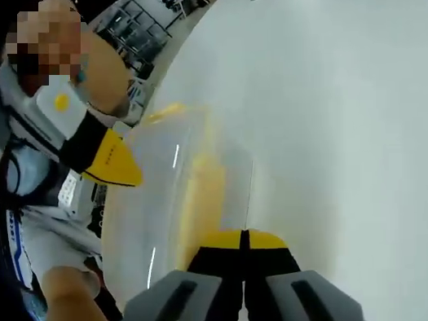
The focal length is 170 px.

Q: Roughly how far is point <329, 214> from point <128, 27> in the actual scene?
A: They're about 428.3 cm apart.
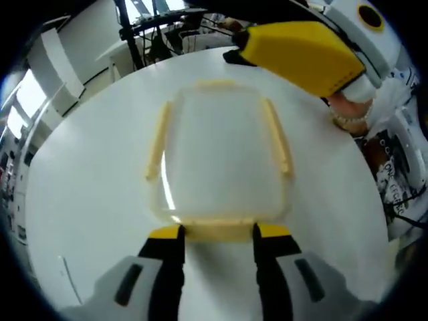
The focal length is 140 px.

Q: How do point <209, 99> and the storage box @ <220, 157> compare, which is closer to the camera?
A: The storage box @ <220, 157> is closer to the camera.
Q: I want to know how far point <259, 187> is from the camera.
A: It's 13.3 cm away.
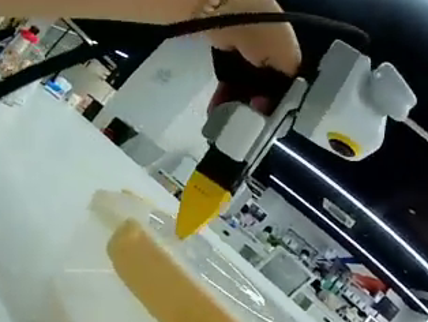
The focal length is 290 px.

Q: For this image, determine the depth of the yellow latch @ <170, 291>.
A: About 13.0 cm.
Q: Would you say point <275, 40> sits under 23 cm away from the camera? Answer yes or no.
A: Yes.
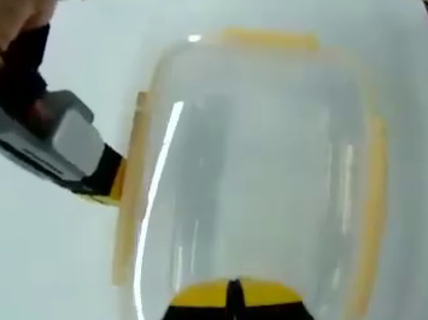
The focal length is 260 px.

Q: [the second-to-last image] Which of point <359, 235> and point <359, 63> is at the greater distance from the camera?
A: Point <359, 235> sits farther back.
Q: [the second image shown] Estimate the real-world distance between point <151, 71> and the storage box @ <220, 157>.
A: 29.7 cm or so.
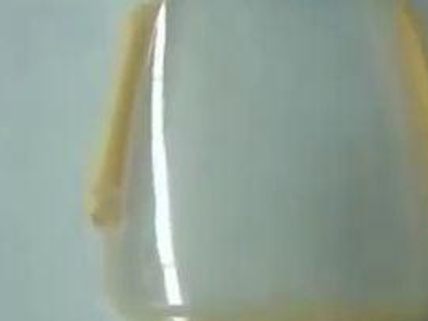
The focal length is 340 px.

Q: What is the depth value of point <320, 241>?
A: Looks like 12.1 cm.
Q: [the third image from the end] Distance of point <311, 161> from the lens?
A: I'd say 465.5 cm.
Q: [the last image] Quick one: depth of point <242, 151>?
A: Close to 13.9 cm.
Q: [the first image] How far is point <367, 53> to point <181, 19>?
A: Somewhere around 531.6 cm.
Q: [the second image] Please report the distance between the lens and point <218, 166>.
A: About 14.5 cm.
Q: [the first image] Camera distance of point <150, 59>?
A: Looks like 310.6 cm.
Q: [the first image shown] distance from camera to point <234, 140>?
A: About 18.8 cm.
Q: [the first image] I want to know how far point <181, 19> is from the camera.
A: That's 361.7 cm.
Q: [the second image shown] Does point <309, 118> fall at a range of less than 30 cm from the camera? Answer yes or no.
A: Yes.
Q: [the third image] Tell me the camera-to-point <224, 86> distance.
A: I'd say 21.2 cm.
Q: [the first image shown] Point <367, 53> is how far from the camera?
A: 11.3 cm from the camera.
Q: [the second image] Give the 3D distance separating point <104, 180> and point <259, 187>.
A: Estimated: 19.3 cm.
